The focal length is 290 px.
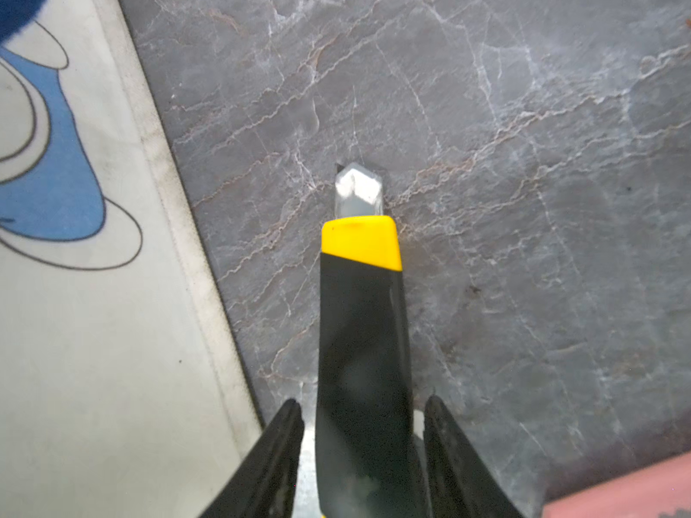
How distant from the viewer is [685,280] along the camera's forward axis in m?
0.086

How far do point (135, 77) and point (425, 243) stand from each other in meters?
0.162

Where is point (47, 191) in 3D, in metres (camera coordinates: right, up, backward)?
(-0.106, 0.023, -0.109)

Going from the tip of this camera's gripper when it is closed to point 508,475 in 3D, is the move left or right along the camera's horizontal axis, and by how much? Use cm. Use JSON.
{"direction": "right", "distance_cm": 5.2}

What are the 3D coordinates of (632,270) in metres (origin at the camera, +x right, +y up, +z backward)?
(0.093, -0.003, -0.090)

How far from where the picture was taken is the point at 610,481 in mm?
89

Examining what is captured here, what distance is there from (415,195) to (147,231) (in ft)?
0.382

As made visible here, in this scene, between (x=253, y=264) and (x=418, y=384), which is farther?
(x=253, y=264)

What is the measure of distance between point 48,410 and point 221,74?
0.136 metres

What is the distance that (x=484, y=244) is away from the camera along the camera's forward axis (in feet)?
0.338

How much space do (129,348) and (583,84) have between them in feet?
0.609

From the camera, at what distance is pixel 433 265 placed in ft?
0.356

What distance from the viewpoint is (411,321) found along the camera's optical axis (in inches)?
4.35

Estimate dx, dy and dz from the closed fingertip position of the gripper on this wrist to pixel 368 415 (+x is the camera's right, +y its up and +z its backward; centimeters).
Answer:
(0.2, 0.4, 0.7)

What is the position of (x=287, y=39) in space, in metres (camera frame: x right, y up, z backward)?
(-0.025, 0.091, -0.128)

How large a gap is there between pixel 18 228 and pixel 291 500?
0.382 feet

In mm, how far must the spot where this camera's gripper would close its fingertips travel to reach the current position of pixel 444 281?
53

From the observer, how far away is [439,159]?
4.27 inches

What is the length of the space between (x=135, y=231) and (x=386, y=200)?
10.7 cm

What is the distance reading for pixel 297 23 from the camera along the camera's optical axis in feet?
0.417

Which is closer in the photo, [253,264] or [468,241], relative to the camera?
[468,241]

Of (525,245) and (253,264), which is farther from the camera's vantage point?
(253,264)

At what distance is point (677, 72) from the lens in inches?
3.39

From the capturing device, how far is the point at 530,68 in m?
0.099

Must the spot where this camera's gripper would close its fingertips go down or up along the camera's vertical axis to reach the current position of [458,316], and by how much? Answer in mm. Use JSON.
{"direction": "up", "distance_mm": 29}
